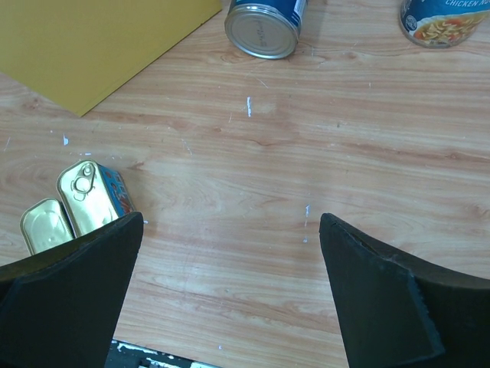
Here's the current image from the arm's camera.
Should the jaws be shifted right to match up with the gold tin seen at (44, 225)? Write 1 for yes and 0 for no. 0
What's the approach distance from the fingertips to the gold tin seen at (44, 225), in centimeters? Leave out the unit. 9.3
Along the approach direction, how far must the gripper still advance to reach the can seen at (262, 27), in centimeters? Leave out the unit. 24.8
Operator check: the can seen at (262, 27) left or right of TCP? right
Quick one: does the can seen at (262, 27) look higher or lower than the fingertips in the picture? higher
